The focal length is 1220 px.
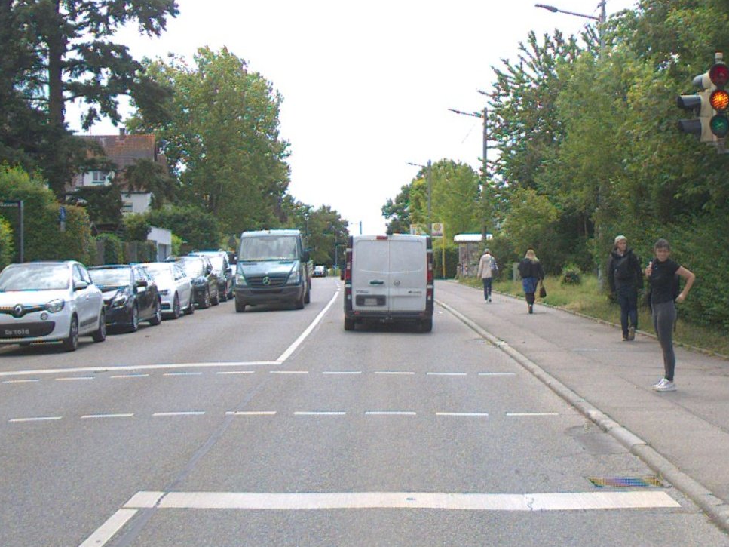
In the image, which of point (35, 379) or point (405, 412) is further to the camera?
point (35, 379)

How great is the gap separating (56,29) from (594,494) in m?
46.7

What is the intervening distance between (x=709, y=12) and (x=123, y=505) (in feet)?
45.4

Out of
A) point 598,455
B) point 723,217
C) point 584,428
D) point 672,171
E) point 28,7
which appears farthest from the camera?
point 28,7

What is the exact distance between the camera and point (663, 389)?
1349 cm

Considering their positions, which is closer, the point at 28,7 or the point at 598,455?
the point at 598,455

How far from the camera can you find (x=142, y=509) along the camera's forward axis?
7616 mm

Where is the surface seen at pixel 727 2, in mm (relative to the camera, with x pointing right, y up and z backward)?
(5420, 3852, -17830)

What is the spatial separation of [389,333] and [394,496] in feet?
54.7

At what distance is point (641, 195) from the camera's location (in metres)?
27.1

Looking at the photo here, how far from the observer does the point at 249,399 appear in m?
13.2

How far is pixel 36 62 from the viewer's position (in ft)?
178

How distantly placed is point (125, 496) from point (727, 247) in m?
15.2

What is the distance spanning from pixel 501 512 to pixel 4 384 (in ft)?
34.6

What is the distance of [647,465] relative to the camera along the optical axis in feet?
29.4

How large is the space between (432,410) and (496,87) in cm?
5362

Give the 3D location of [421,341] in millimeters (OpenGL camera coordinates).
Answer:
(1051, -1184, -22285)

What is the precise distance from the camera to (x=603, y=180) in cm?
3141

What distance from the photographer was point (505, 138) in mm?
65403

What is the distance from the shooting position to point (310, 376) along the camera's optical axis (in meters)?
15.7

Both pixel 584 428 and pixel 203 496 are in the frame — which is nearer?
pixel 203 496

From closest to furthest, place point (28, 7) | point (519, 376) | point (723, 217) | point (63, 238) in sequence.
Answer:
point (519, 376) → point (723, 217) → point (63, 238) → point (28, 7)

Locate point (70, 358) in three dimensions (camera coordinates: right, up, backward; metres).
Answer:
(-4.85, -1.33, -20.50)
